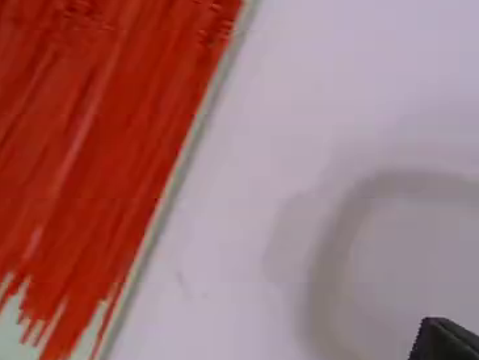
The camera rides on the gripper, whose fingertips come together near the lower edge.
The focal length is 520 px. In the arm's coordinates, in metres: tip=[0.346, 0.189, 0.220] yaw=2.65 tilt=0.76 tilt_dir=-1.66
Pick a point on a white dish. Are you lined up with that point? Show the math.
White dish: at (454, 262)
Spot straight below the gripper: (312, 304)
Offset right in the picture ~ 0.083 m
Offset up in the picture ~ 0.024 m
Picture right, in the arm's axes = (cos(yaw), sin(yaw)) = (cos(2.65), sin(2.65)) = (-0.882, 0.472)
Picture up, in the arm's axes = (-sin(yaw), cos(yaw)) = (-0.472, -0.882)
Move = offset right * picture right + offset up * picture up = 0.083 * (-0.882, 0.472) + 0.024 * (-0.472, -0.882) = (-0.085, 0.018) m
Goal = tip + move = (0.346, 0.189) + (-0.085, 0.018) = (0.261, 0.207) m
Length of the move = sqrt((-0.085)**2 + 0.018**2) = 0.087 m
Lined up (within 0.02 m)? 0.087 >= 0.02, so no
